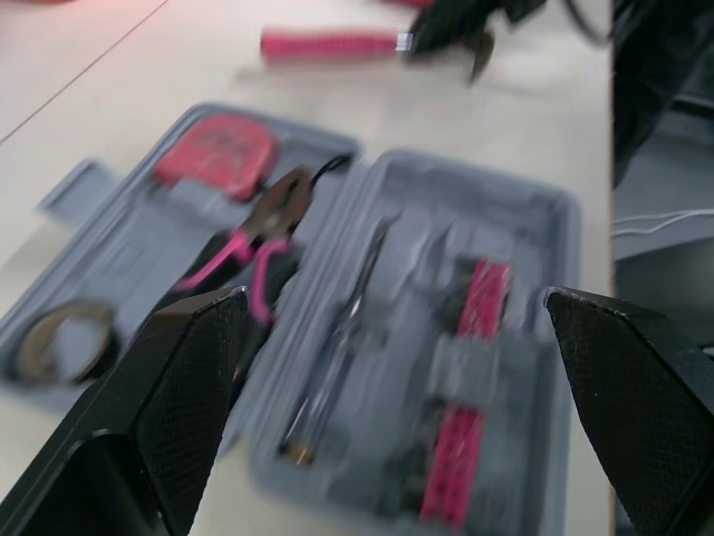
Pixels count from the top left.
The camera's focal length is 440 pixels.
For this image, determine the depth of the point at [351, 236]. 9.1 in
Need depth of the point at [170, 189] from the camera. 10.0 in
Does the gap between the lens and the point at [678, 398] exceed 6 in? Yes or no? no
